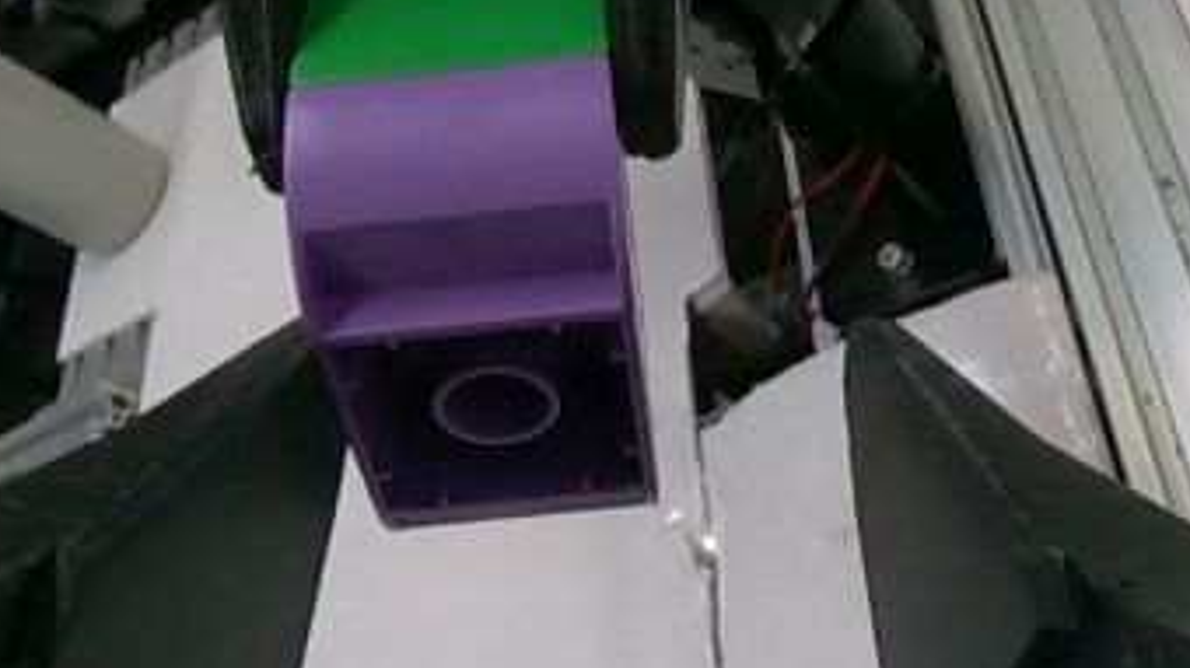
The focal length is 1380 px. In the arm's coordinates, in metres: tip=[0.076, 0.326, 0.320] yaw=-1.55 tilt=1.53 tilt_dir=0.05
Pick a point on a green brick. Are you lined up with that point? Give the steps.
Green brick: at (488, 8)
Going straight down, the gripper lands at: (592, 348)
Offset right in the image ~ 0.008 m (as if seen from straight overhead; perspective puts the point's pixel left of the landing spot)
Offset up in the image ~ 0.022 m
Image right, in the arm's axes = (cos(yaw), sin(yaw)) = (cos(-1.55), sin(-1.55)) = (0.021, -1.000)
Image up, in the arm's axes = (-sin(yaw), cos(yaw)) = (1.000, 0.021)
Move = offset right * image right + offset up * image up = 0.008 * (0.021, -1.000) + 0.022 * (1.000, 0.021) = (0.022, -0.008) m
Target = tip + move = (0.076, 0.326) + (0.022, -0.008) = (0.098, 0.318) m
Length of the move = sqrt(0.022**2 + (-0.008)**2) = 0.023 m
Lined up (within 0.02 m)? 0.023 >= 0.02, so no
